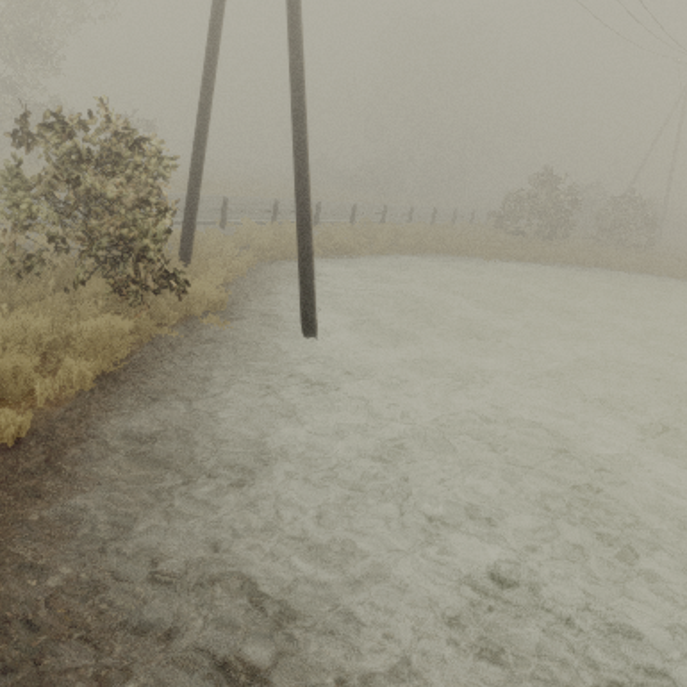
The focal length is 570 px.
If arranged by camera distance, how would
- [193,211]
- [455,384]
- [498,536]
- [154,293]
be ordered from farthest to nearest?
[193,211], [455,384], [154,293], [498,536]

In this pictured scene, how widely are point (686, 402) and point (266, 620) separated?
9419 millimetres

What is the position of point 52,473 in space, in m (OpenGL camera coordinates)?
(-2.54, -1.14, -4.72)

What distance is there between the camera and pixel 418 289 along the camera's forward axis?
1571 cm

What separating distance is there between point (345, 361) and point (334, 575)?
4920 millimetres

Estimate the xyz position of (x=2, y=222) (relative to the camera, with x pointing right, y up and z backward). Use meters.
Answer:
(-8.43, 3.00, -13.05)

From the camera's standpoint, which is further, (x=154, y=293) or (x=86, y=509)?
(x=154, y=293)

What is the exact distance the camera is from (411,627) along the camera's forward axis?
4172mm

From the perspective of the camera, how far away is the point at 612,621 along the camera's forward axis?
479 centimetres

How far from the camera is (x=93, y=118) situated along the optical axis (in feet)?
25.5

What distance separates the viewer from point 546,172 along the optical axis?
30.0 metres

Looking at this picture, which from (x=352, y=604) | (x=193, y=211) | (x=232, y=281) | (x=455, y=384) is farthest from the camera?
(x=232, y=281)

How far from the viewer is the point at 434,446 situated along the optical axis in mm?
6983

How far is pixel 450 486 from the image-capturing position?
6.19 meters

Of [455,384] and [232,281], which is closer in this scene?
[455,384]

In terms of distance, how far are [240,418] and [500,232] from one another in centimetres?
2501

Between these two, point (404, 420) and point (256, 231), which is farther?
point (256, 231)

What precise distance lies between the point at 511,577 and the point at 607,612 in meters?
0.72

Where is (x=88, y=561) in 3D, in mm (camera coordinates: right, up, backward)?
(-1824, -1553, -3917)

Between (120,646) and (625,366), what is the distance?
37.2 ft

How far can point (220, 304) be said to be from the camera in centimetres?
1023

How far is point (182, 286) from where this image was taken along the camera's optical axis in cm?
829
